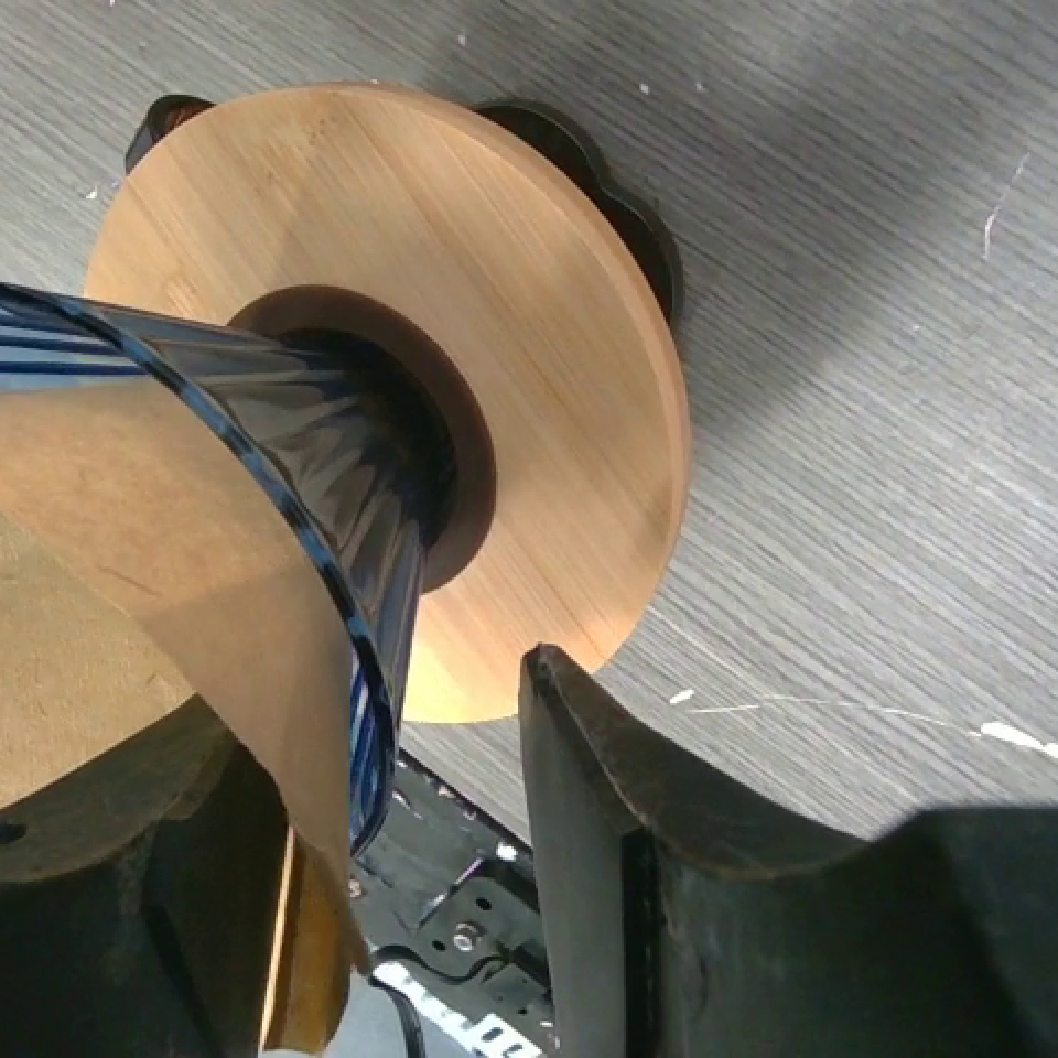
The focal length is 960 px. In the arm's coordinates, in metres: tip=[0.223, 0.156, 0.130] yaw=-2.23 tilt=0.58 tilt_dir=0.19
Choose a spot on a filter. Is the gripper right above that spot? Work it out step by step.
Filter: pixel (311, 406)
Spot straight below the gripper: (475, 578)
Error right in the image ~ -0.010 m
Error up in the image ~ 0.042 m
Image right, in the arm's axes = (cos(yaw), sin(yaw)) = (cos(-2.23), sin(-2.23)) = (-0.612, -0.790)
Image up, in the arm's axes = (-sin(yaw), cos(yaw)) = (0.790, -0.612)
Move = error right * image right + error up * image up = -0.010 * (-0.612, -0.790) + 0.042 * (0.790, -0.612) = (0.039, -0.018) m
New position = tip + move = (0.223, 0.156) + (0.039, -0.018) = (0.262, 0.138) m
Distance to move = sqrt(0.039**2 + (-0.018)**2) = 0.043 m
Lined up (within 0.02 m)? 0.043 >= 0.02, so no
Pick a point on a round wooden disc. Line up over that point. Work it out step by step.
Round wooden disc: pixel (358, 188)
Spot straight below the gripper: (475, 578)
Error right in the image ~ -0.021 m
Error up in the image ~ 0.065 m
Image right, in the arm's axes = (cos(yaw), sin(yaw)) = (cos(-2.23), sin(-2.23)) = (-0.612, -0.790)
Image up, in the arm's axes = (-sin(yaw), cos(yaw)) = (0.790, -0.612)
Move = error right * image right + error up * image up = -0.021 * (-0.612, -0.790) + 0.065 * (0.790, -0.612) = (0.064, -0.023) m
New position = tip + move = (0.223, 0.156) + (0.064, -0.023) = (0.287, 0.133) m
Distance to move = sqrt(0.064**2 + (-0.023)**2) = 0.068 m
Already lined up (within 0.02 m)? 0.068 >= 0.02, so no
